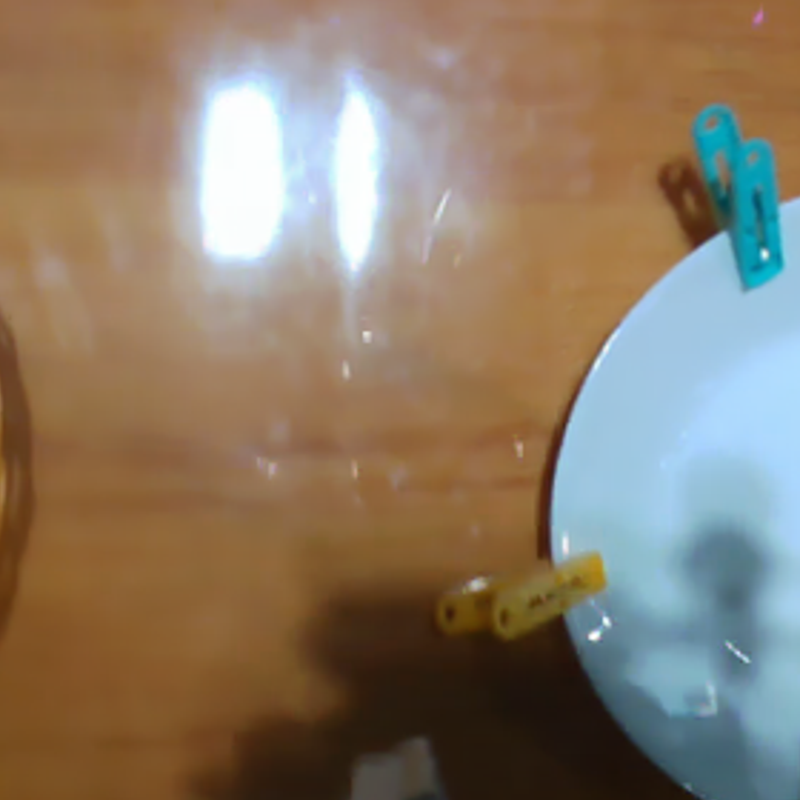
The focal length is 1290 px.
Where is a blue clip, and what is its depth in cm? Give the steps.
Location: (747, 195)
Edges: (723, 106), (767, 281)
Size in the image = sqrt((767 - 723)**2 + (281 - 106)**2) = 180 px
Actual size ~ 5.5 cm
Depth = focal length * actual size / size in the image = 1290 * 5.5 / 180 = 39.4 cm
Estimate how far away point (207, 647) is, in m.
0.424
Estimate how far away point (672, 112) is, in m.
0.416
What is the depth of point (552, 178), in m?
0.416
